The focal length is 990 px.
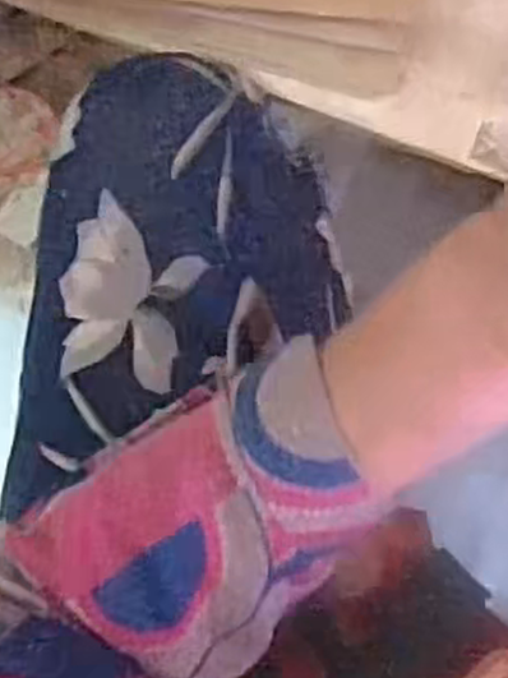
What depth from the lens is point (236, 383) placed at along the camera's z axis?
12.40 inches

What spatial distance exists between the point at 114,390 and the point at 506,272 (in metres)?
0.21

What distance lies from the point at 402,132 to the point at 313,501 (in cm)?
24.2

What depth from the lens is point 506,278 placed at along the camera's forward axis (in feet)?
0.88

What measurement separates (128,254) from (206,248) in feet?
0.11

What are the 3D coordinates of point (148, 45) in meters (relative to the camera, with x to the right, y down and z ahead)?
(-0.054, -0.152, 0.513)

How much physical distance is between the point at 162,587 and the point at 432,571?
0.18 metres

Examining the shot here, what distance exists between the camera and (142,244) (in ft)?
1.45

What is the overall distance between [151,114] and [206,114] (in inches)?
1.00

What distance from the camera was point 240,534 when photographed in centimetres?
30.1

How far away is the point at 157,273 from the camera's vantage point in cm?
44.0

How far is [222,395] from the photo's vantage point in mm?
319

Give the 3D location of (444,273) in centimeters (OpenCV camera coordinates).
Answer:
(5.4, -1.9, 27.8)

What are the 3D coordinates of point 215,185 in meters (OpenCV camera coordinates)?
(-0.017, -0.071, 0.457)

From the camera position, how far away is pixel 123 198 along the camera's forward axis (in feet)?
1.47

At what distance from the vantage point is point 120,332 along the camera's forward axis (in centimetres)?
43.8

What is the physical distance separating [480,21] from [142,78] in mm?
170

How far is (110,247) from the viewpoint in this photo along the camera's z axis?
0.45 metres
